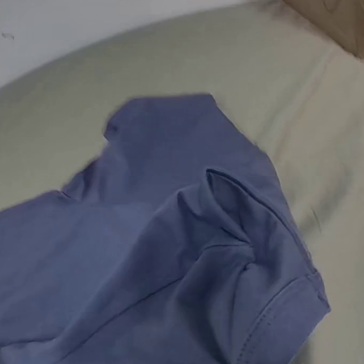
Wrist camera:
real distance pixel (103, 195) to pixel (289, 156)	0.181 metres
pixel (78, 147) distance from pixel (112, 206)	0.170 metres
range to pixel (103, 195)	0.291 metres
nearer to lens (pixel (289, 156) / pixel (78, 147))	pixel (289, 156)
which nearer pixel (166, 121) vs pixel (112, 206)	pixel (112, 206)
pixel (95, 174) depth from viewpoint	0.320 metres
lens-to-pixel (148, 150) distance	0.318 metres
